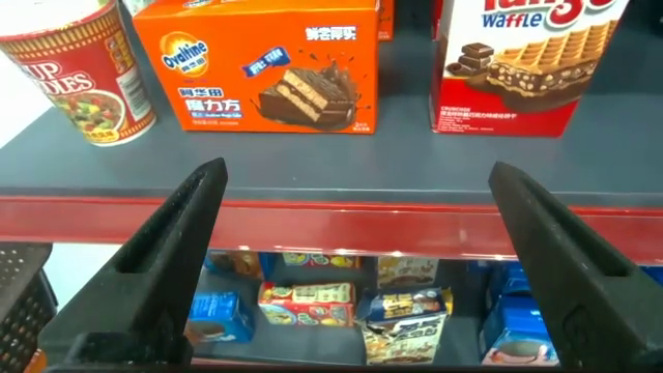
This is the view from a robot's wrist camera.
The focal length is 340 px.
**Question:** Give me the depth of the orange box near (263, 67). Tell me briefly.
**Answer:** Maybe 24.7 cm.

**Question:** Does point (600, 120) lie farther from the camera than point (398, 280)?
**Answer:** no

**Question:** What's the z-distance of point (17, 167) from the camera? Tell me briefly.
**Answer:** 28.0 cm from the camera.

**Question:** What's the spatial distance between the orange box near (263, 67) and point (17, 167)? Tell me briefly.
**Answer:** Roughly 22.5 cm.

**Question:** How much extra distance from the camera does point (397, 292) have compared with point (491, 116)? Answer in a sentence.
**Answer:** It's 21.0 cm deeper.

